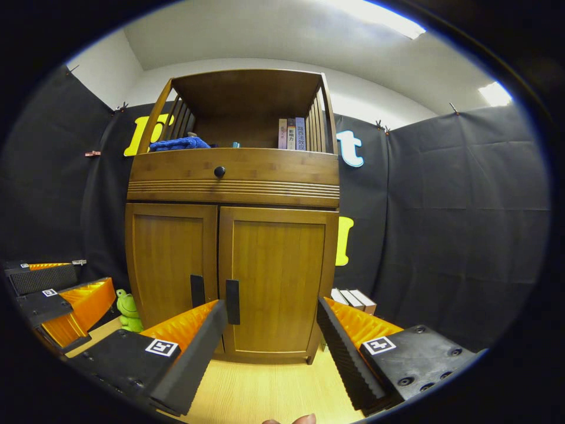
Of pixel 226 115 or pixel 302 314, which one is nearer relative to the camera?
pixel 302 314

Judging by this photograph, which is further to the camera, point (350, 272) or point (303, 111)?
point (350, 272)

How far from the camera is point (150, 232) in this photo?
371 mm

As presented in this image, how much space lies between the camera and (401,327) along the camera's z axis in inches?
32.37

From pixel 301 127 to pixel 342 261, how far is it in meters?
0.89

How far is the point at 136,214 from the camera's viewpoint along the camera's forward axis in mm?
364

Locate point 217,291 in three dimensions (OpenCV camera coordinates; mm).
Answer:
(-153, 216, 393)

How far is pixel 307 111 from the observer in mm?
774

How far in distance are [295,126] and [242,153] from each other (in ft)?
1.32

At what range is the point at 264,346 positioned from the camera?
403 millimetres

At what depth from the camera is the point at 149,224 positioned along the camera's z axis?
371 mm

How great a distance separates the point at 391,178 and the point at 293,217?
1114 millimetres

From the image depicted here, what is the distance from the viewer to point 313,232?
16.69 inches

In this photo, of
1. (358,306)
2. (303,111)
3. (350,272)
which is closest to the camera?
(358,306)

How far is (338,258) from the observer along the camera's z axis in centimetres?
109.3

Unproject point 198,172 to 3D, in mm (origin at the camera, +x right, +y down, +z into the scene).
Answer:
(-193, -106, 399)

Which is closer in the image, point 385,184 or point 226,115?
point 226,115

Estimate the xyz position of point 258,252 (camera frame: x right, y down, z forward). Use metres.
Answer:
(-0.053, 0.104, 0.409)

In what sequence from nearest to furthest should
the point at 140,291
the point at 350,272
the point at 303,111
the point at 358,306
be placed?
the point at 140,291
the point at 358,306
the point at 303,111
the point at 350,272

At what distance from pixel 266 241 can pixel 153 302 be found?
1.214 ft

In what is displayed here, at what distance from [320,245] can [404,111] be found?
6.266ft

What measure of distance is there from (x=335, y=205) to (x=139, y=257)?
512mm

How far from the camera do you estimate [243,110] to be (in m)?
0.78
